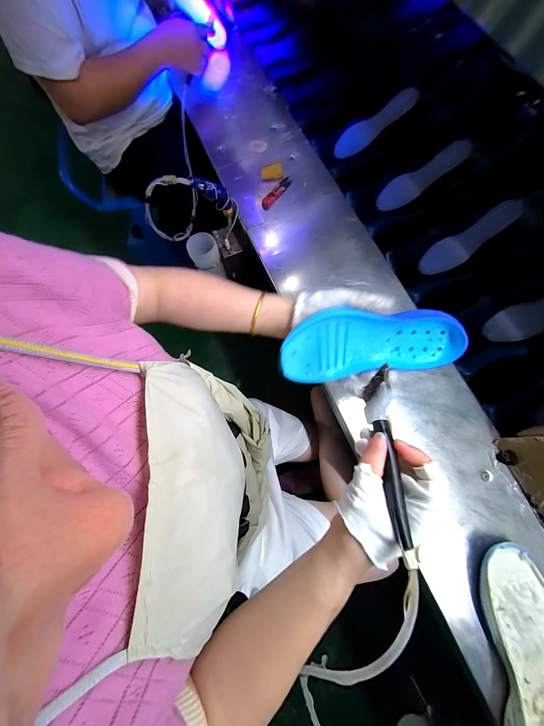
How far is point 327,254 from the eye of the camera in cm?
61.0

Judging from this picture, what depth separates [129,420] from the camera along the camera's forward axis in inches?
8.77

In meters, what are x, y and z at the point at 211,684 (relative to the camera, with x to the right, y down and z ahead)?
(-0.052, 0.278, 0.239)

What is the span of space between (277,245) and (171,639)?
631 millimetres

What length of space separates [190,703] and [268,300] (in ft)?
1.303

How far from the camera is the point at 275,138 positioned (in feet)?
2.338

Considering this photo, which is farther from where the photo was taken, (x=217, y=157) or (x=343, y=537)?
(x=217, y=157)

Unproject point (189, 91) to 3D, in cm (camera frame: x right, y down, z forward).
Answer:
(-22.0, -72.1, 73.3)

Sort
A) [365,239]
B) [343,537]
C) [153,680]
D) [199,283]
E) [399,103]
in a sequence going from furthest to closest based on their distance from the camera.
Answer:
[399,103] > [365,239] > [199,283] > [343,537] > [153,680]

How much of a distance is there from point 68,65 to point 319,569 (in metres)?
0.995

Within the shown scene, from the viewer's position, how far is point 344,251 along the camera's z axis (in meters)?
0.606

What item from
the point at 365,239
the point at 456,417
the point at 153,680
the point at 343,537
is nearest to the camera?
the point at 153,680

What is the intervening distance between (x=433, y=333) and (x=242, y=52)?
1.101 metres

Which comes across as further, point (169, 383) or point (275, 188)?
point (275, 188)

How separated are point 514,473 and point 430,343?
0.313 metres

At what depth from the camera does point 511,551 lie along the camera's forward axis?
427 millimetres

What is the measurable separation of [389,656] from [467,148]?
86.8 centimetres

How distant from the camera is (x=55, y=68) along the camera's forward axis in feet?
1.902

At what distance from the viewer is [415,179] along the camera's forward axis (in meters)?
0.653

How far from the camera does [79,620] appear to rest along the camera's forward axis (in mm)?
158

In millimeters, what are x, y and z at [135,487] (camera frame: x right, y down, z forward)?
(-103, 93, 208)

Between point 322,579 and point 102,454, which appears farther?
point 322,579

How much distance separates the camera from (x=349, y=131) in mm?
723
